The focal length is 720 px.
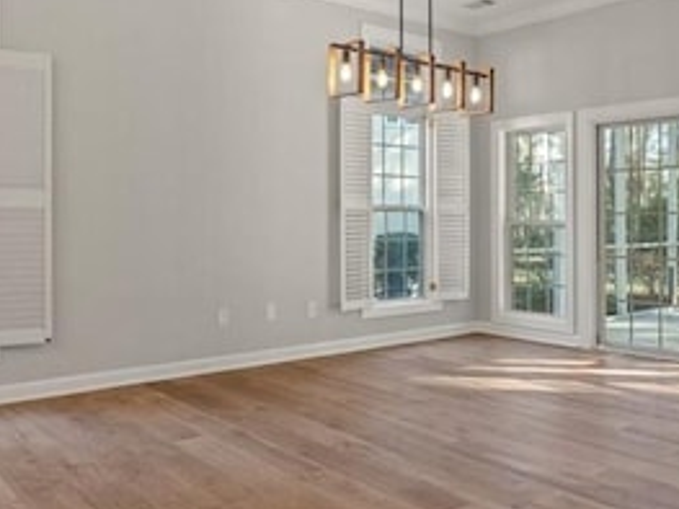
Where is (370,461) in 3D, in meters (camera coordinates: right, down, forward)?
(0.17, 0.99, 3.53)

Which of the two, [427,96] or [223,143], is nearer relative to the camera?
[427,96]

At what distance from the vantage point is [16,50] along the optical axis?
15.5 feet

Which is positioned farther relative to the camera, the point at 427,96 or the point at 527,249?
the point at 527,249

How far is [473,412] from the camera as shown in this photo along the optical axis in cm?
432

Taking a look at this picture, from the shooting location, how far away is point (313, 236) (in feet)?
20.2

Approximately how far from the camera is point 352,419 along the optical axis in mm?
4241

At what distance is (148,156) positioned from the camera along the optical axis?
5.28 m

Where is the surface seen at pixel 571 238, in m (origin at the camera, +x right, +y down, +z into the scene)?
(2.14, -0.15, 6.36)

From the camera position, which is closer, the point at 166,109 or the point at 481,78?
the point at 481,78

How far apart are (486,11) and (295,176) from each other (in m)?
2.54

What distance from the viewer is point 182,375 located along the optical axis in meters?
5.47

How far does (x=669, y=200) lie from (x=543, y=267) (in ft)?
4.78

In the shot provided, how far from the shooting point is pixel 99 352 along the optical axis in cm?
515

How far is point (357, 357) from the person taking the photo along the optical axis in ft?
19.9

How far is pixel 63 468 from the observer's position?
3.57 metres

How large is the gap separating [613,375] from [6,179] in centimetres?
435

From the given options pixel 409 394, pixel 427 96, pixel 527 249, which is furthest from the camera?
pixel 527 249

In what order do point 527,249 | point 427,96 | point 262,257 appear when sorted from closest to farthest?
point 427,96, point 262,257, point 527,249

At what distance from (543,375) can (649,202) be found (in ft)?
6.03

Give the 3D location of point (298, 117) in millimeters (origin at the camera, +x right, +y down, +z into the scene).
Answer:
(-320, -1161, 5993)

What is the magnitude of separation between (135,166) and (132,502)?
8.98 ft

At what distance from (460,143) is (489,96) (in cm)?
271
